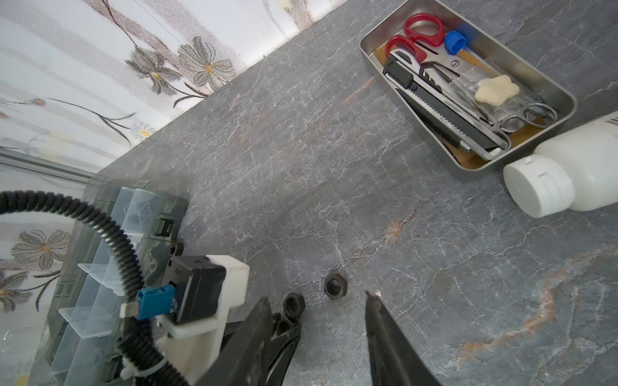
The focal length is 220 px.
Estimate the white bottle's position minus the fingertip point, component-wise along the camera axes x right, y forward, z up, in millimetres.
159, 42, 57
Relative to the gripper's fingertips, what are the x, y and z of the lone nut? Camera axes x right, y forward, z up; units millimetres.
21, 131, -48
